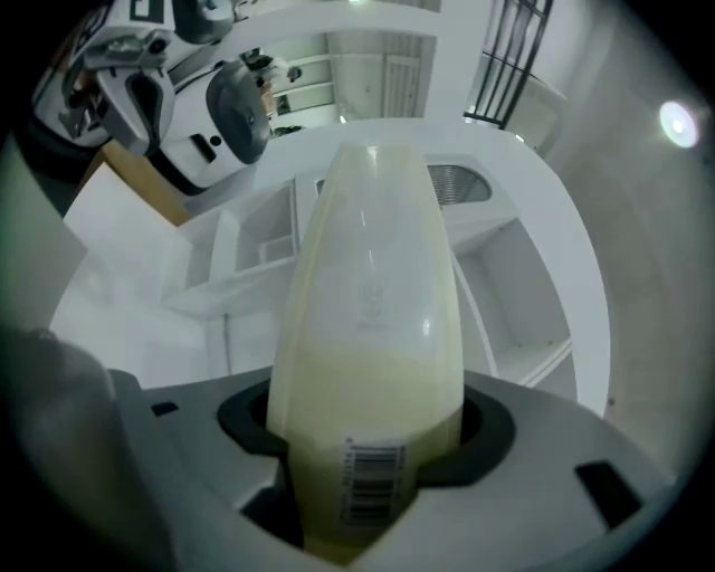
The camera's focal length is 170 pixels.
> Which of the spot at pixel column 253, row 149 and the spot at pixel column 393, row 126 is at the front, depth-wise? Answer in a sentence.
The spot at pixel column 253, row 149 is nearer the lens.
> Tell me the distance from the viewpoint to the spot at pixel column 280, row 297. A rough figure will do. Tell me briefly.
Close to 52 centimeters.
> Please verify whether the lens is less than 50 centimeters from the spot at pixel column 450, row 225.
Yep.
> I'm trying to tell which is farther from the camera, the spot at pixel column 501, row 267 or the spot at pixel column 409, row 127. Answer in a sentence.
The spot at pixel column 409, row 127 is the more distant one.
> Find the depth of the spot at pixel column 496, row 236. A rough figure will do. Tell me briefly.
Roughly 47 centimeters.
> Measure the spot at pixel column 496, row 236 to the spot at pixel column 450, row 225, straight line. A rough figure will do. Answer in a sentence.
My estimate is 28 centimeters.
